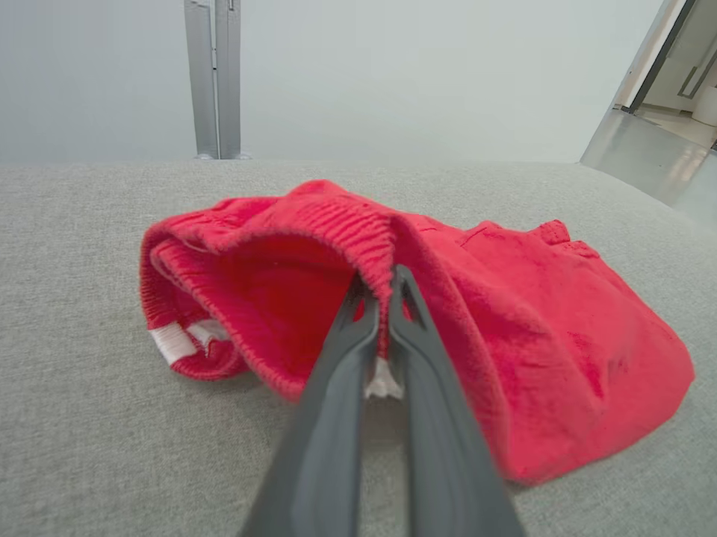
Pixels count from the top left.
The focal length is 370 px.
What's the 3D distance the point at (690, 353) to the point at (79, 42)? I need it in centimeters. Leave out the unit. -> 76.7
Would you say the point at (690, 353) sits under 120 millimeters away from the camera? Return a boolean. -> False
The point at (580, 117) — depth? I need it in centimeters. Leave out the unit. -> 92.2
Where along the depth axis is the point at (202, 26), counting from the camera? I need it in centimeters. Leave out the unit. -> 52.4
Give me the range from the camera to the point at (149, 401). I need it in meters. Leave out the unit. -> 0.160
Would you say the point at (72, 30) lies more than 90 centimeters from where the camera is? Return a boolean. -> False
